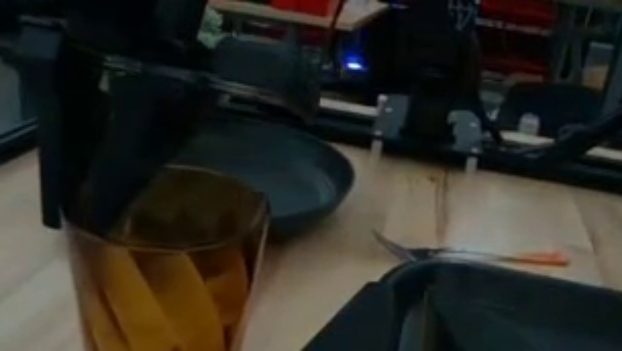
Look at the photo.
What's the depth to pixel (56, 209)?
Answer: 30.4 centimeters
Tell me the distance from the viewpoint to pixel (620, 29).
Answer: 200.3 centimeters
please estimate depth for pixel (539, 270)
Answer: 51.9 centimeters
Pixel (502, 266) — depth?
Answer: 51.8 centimeters
